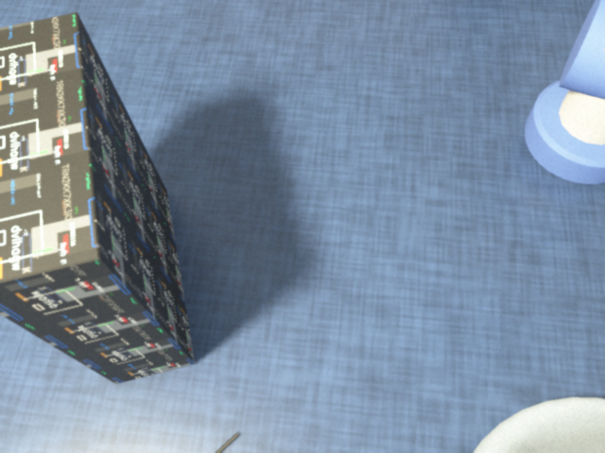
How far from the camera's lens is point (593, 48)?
1.340 feet

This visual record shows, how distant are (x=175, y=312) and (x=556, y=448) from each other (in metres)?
0.291

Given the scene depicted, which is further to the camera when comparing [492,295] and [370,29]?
[370,29]

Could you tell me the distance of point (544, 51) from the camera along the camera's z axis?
0.582 meters

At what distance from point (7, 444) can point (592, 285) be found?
478 millimetres

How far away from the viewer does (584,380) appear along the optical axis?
17.05 inches

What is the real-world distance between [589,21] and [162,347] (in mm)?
397

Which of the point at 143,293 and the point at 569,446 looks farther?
the point at 569,446

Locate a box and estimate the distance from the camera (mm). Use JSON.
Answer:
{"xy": [83, 211], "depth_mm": 275}

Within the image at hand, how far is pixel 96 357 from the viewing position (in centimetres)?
38.0

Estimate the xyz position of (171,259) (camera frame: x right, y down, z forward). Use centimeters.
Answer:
(-10.6, 2.6, 45.9)

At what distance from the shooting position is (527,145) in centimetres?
52.5

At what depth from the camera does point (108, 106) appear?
36.0 centimetres

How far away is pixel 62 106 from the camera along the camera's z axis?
12.01 inches

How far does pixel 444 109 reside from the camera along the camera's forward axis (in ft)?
1.819

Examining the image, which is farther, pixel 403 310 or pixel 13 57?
pixel 403 310

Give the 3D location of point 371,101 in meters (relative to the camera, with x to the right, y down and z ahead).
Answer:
(0.068, -0.124, 0.562)

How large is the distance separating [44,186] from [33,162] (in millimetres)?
17
